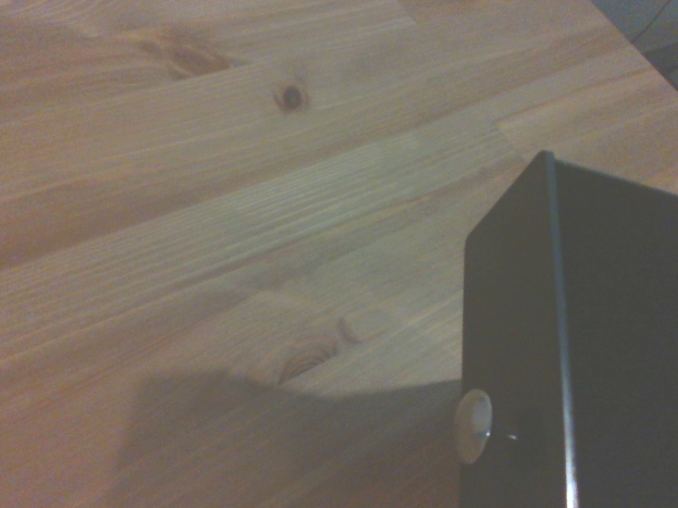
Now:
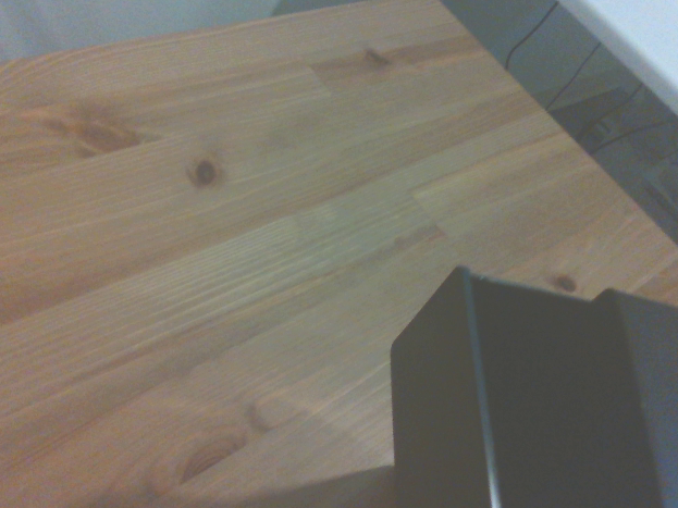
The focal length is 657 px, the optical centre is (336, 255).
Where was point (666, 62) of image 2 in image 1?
out of view
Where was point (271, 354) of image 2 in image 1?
[359, 272]
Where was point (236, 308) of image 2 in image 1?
[325, 228]
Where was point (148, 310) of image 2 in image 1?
[242, 226]
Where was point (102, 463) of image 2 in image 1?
[205, 363]
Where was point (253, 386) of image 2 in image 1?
[342, 302]
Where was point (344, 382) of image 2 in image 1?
[430, 303]
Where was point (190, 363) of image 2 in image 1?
[283, 277]
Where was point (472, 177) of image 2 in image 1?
[558, 110]
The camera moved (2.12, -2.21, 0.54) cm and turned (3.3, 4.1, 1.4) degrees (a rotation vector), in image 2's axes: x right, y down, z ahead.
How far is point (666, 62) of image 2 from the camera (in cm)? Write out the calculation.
Same point in image 1: out of view, so can't triangulate
Depth ≈ 66.4 cm
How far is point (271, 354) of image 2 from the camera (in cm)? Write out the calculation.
Same point in image 1: (359, 272)
Lens distortion: small
With the camera's turn undone = (359, 272) rotated by (-3.3, -4.1, -1.4) degrees = (313, 310)
Shift in y = 310 - 354 = -44 px
Pixels from centre = 310 - 255 = 55 px
Depth = (focal length * move down - pixels from centre * move ahead) / shift = (657 * (-2.21) - 55 * 0.54) / (-44) = (-1451.97 - 29.7) / (-44) = -1481.67 / (-44) = 33.7 cm
